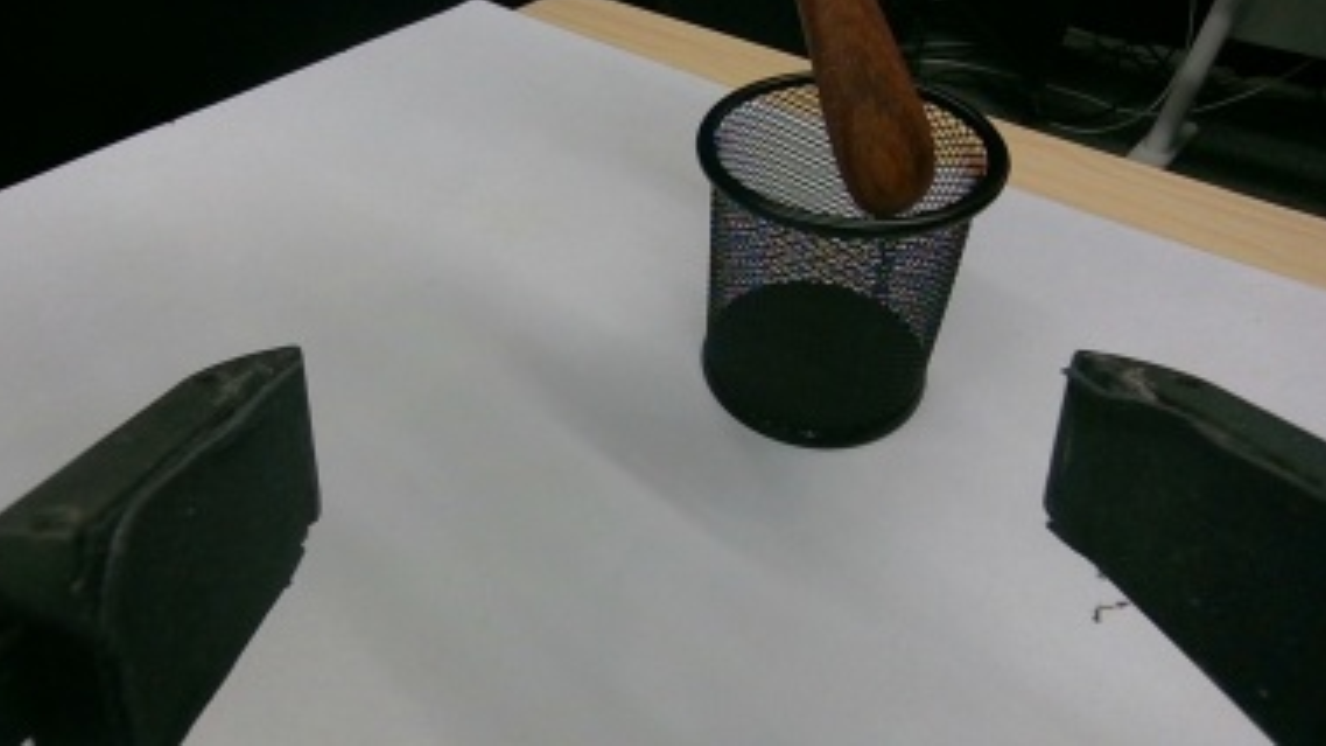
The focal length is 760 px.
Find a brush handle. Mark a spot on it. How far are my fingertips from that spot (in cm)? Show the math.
Where the fingertips would meet: at (671, 369), depth ≈ 11.2 cm
Brush handle: at (865, 89), depth ≈ 19.8 cm
Ahead = object depth − fingertip depth = 19.8 − 11.2 = 8.6 cm
Right of the fingertips ≈ 5.8 cm
Down from the fingertips ≈ -6.8 cm
Distance = √(ahead² + right² + down²) = √(8.6² + 5.8² + (-6.8)²) = 12.4 cm
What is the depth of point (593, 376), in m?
0.296
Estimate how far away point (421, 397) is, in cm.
29.3
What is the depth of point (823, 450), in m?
0.263
